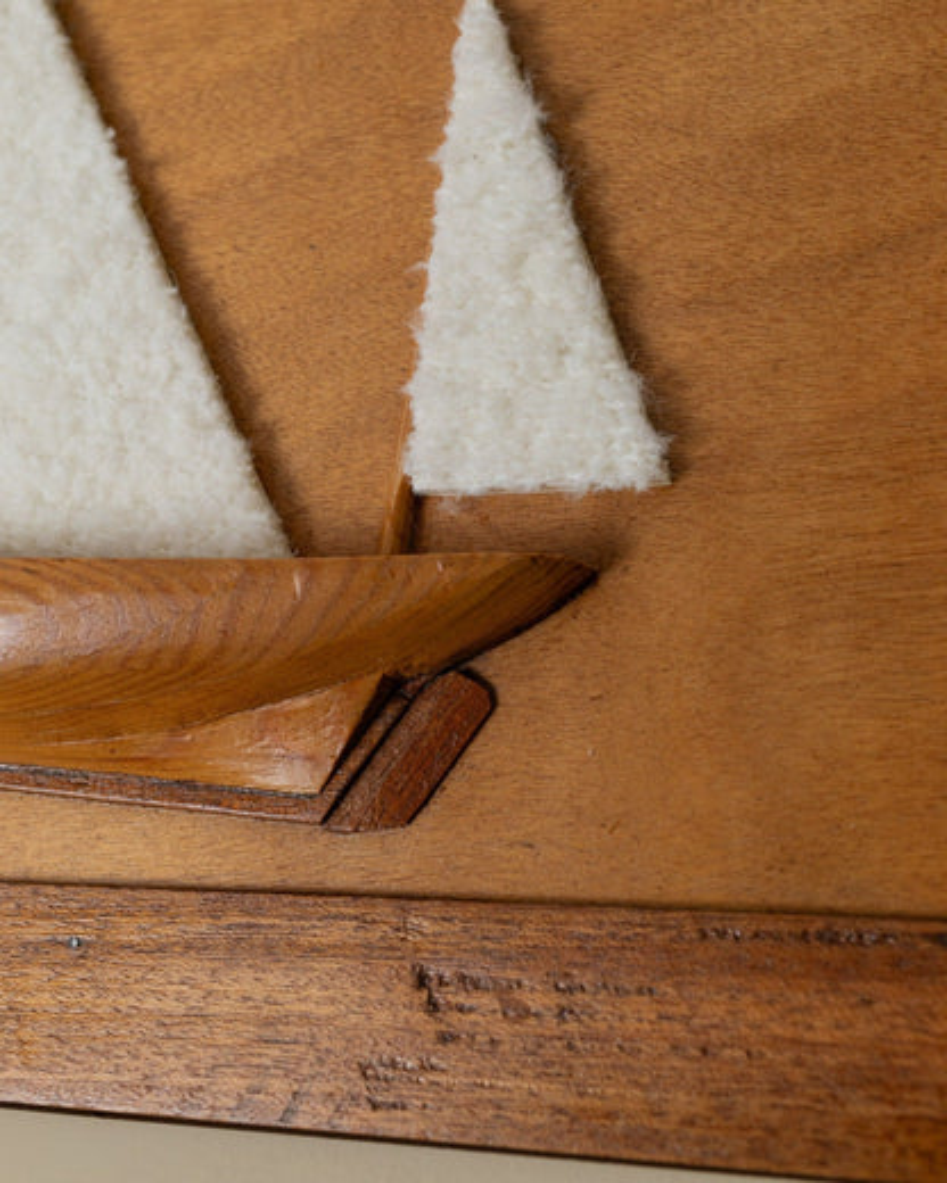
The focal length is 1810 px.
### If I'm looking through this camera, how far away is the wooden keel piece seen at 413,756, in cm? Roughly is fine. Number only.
36

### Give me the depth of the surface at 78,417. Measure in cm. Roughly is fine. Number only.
39

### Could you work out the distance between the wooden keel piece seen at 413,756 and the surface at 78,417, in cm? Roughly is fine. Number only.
11

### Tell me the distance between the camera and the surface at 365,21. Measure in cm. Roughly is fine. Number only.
40

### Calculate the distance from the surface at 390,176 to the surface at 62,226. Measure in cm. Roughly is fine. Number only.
7

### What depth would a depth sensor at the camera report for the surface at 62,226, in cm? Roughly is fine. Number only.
40

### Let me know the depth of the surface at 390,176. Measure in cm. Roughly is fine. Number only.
39

